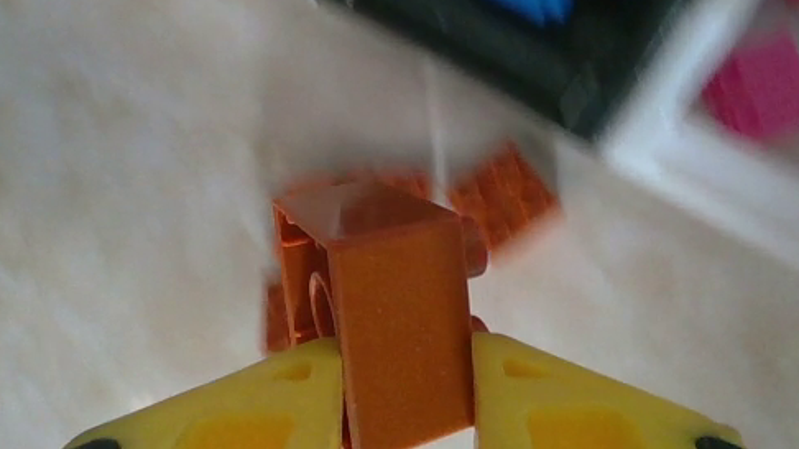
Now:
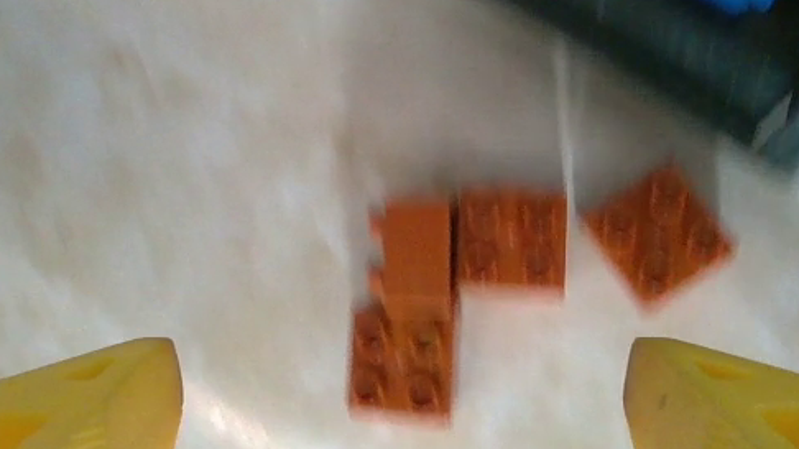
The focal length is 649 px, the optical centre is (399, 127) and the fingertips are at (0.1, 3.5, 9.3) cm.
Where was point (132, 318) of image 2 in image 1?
[86, 304]
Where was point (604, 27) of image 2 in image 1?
[449, 39]
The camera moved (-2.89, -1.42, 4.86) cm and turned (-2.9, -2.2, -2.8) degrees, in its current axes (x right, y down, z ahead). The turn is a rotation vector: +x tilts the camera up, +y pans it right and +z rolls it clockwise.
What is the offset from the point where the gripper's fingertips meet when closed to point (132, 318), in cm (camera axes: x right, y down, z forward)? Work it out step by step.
Same point in image 1: (86, 304)
Lens distortion: small
Corrected for the turn = (86, 304) rotated by (2.9, 2.2, 2.8) degrees = (112, 252)
Shift in y = 252 - 318 = -66 px
Pixels from centre = 252 - 127 = 125 px
Depth = (focal length * move down - pixels from centre * move ahead) / shift = (649 * (-1.42) - 125 * 4.86) / (-66) = (-921.58 - 607.5) / (-66) = -1529.08 / (-66) = 23.2 cm
Right of the camera = (x - centre x) * depth / focal length = (132 - 399) * 23.2 / 649 = -9.5 cm
Down from the camera = (y - centre y) * depth / focal length = (318 - 127) * 23.2 / 649 = 6.8 cm
From the fingertips = (right, down, depth) - fingertips = (-9.5, 6.8, 23.2) - (0.1, 3.5, 9.3) = (-9.6, 3.3, 13.9) cm
If I closed now, would that point be between the fingertips? no
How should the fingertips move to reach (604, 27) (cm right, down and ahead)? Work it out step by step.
Same point in image 1: (449, 39)
Lens distortion: small
Corrected for the turn = (449, 39) rotated by (2.9, 2.2, 2.8) degrees = (480, 8)
Shift in x = 480 - 604 = -124 px
Pixels from centre = 480 - 399 = 81 px
Depth = (focal length * move right - pixels from centre * move ahead) / shift = (649 * (-2.89) - 81 * 4.86) / (-124) = (-1875.61 - 393.66) / (-124) = -2269.27 / (-124) = 18.3 cm
Right of the camera = (x - centre x) * depth / focal length = (604 - 399) * 18.3 / 649 = 5.8 cm
Down from the camera = (y - centre y) * depth / focal length = (27 - 127) * 18.3 / 649 = -2.8 cm
From the fingertips = (right, down, depth) - fingertips = (5.8, -2.8, 18.3) - (0.1, 3.5, 9.3) = (5.7, -6.3, 9.0) cm
If I closed now, would that point be between the fingertips? no
